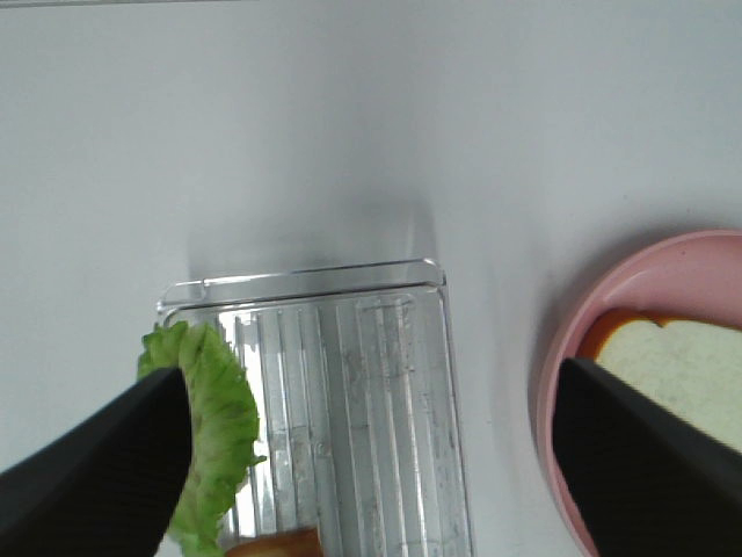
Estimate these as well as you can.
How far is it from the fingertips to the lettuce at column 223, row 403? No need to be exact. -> 8 inches.
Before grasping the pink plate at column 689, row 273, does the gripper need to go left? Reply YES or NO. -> NO.
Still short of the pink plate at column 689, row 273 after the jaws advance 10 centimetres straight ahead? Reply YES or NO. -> YES.
